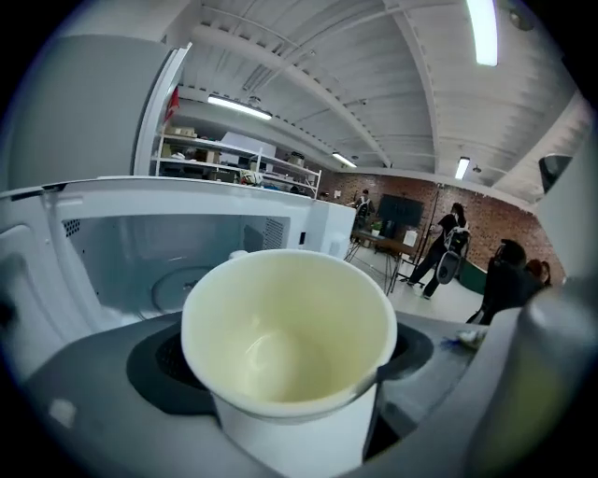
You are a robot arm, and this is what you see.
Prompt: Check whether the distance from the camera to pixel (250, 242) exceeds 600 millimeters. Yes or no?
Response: No.

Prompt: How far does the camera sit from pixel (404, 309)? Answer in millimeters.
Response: It's about 1395 millimeters away.

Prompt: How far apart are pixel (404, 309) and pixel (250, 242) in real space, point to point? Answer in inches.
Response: roughly 77.1 inches

